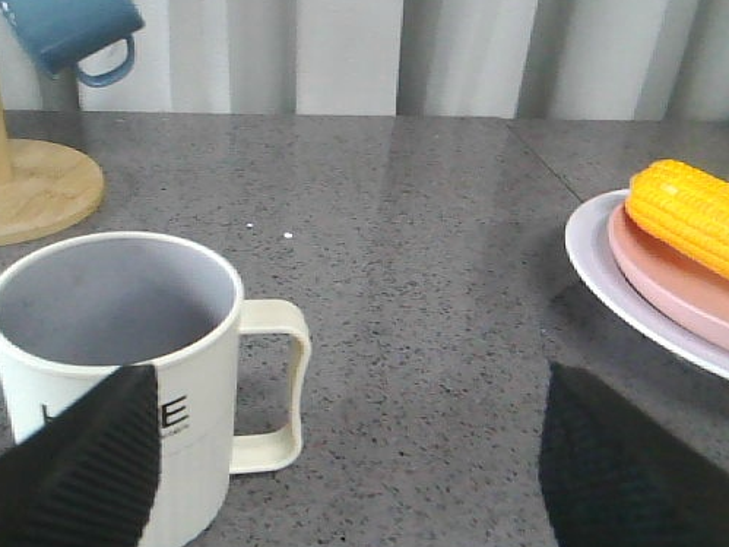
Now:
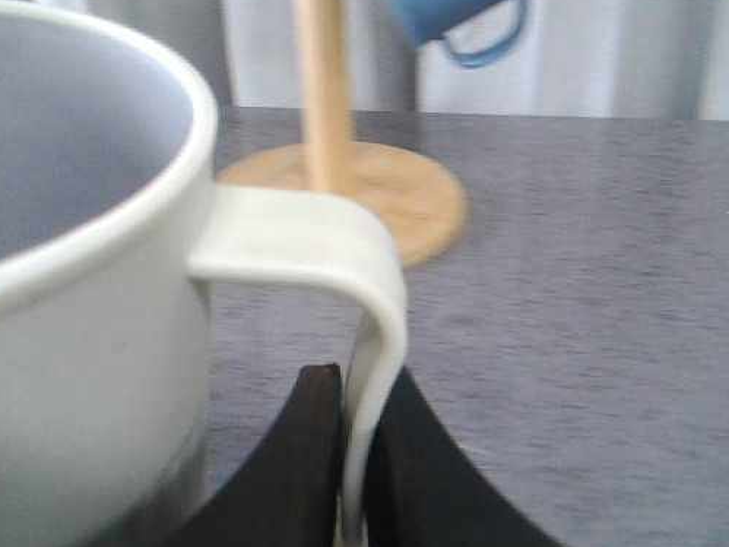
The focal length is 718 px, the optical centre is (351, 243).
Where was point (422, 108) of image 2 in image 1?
[85, 108]
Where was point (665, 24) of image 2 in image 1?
[262, 44]
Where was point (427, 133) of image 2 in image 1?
[86, 129]
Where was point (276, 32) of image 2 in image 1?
out of view
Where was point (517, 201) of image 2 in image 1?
[149, 180]
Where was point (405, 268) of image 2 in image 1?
[51, 234]
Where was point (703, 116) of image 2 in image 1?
[298, 111]
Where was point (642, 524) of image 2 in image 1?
hidden
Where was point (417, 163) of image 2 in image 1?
[70, 155]
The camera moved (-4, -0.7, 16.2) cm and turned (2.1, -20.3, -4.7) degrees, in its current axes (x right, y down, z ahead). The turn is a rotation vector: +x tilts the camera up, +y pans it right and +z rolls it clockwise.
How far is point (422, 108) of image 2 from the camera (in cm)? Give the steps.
In image 1: (85, 108)
Lens distortion: small
With the camera's turn undone = (85, 108) rotated by (-2.1, 20.3, 4.7) degrees = (361, 133)
Disparity in x = 361 - 422 = -61 px
Pixels from centre = 361 - 351 = 10 px
Depth = (focal length * move right - pixels from centre * move ahead) / disparity = (718 * (-4) - 10 * 16.2) / (-61) = (-2872 - 162) / (-61) = -3034 / (-61) = 49.7 cm
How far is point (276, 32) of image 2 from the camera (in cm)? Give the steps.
In image 1: out of view, so can't triangulate
Depth ~ 49.3 cm
